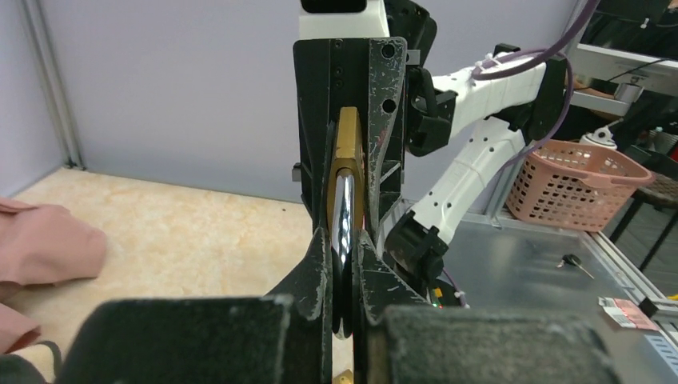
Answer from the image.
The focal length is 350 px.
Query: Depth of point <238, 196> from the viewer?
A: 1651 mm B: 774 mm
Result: B: 774 mm
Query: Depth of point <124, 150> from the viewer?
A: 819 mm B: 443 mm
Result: A: 819 mm
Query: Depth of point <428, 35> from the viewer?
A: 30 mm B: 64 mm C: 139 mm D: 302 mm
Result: D: 302 mm
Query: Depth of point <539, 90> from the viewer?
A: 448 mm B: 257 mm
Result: A: 448 mm
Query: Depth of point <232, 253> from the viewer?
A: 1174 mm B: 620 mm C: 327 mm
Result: B: 620 mm
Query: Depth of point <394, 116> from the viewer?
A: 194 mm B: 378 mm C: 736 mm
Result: A: 194 mm
